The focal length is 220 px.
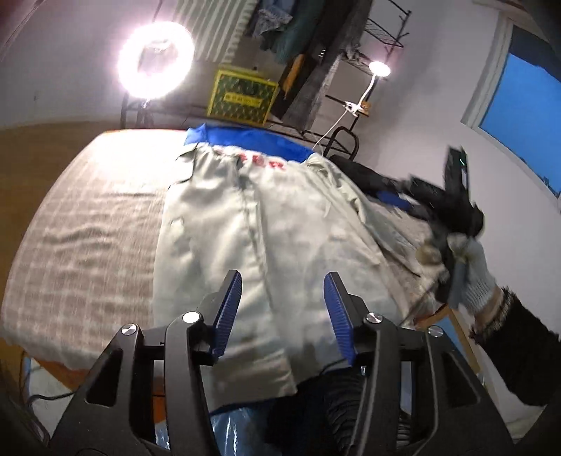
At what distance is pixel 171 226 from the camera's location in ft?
0.980

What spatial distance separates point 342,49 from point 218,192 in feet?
3.174

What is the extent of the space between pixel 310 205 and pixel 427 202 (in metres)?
0.308

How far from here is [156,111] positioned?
918 millimetres

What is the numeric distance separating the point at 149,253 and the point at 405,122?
1804 mm

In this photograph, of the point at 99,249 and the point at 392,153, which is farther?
the point at 392,153

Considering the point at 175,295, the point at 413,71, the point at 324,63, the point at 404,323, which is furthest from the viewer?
the point at 413,71

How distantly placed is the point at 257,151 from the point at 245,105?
59.8 cm

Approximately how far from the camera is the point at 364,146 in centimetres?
174.8

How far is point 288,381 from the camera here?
7.98 inches

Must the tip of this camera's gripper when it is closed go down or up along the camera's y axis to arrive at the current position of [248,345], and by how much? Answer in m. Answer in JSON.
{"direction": "down", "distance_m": 0.107}

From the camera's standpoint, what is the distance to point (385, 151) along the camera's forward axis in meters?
1.543

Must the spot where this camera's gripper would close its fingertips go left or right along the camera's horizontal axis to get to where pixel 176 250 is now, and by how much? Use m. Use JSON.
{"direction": "left", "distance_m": 0.141}

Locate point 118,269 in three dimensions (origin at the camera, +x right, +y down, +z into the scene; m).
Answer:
(-0.221, 0.062, 0.228)

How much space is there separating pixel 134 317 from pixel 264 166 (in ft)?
1.566

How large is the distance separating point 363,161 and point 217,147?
1541mm

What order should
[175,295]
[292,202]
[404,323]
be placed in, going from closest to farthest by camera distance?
[175,295]
[404,323]
[292,202]

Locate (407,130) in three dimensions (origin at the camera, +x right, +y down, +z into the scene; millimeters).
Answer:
(977, -719, 1348)

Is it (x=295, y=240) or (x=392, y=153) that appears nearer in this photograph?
(x=295, y=240)

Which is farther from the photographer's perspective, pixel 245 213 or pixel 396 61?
pixel 396 61

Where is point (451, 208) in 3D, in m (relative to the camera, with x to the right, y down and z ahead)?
(0.205, -0.018, 0.199)

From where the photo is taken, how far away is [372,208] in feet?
1.765

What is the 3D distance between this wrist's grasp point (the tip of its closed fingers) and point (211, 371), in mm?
158

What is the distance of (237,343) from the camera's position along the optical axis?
0.217 meters

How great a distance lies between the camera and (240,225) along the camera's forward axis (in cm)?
34.9

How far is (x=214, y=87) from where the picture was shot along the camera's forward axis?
928mm

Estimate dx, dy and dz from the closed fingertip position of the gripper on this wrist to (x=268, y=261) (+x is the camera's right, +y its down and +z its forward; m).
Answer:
(-0.019, 0.025, 0.208)
